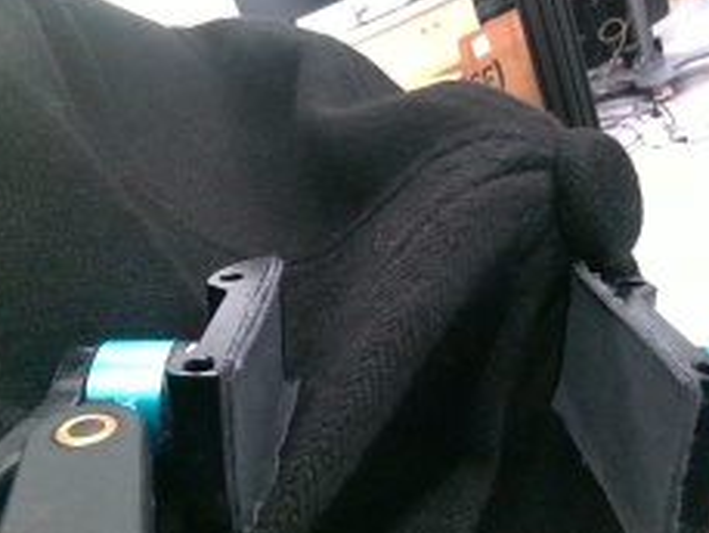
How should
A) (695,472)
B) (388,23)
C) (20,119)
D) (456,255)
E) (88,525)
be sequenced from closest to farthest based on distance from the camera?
(88,525)
(695,472)
(456,255)
(20,119)
(388,23)

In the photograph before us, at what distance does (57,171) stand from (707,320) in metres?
1.787

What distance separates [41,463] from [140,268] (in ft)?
0.287

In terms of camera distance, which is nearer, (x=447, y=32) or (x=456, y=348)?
(x=456, y=348)

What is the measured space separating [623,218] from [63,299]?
108 mm

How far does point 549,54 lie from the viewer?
147.1cm

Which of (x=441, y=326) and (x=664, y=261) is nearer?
(x=441, y=326)

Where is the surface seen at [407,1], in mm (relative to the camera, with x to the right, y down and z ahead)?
(287, -1434, 3669)

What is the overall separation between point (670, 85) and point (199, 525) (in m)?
3.876

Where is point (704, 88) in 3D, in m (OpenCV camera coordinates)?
(1.685, -0.857, 3.226)

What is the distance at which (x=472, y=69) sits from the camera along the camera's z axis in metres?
3.017

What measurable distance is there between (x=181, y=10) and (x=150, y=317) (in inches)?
128.46

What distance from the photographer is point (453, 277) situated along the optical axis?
9.4cm

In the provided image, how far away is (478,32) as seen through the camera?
9.915 feet

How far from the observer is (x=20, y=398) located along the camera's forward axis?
120 millimetres

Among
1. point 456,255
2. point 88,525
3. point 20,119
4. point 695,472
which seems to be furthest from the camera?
point 20,119

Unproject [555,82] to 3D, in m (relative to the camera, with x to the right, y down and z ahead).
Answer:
(0.447, -0.408, 1.494)

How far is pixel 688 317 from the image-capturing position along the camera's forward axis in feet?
5.553

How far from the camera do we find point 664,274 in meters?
1.922

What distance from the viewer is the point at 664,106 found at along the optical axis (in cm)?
320.6

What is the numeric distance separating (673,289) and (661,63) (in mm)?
2197

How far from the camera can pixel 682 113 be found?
3.035 metres

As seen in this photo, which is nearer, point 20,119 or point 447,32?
point 20,119
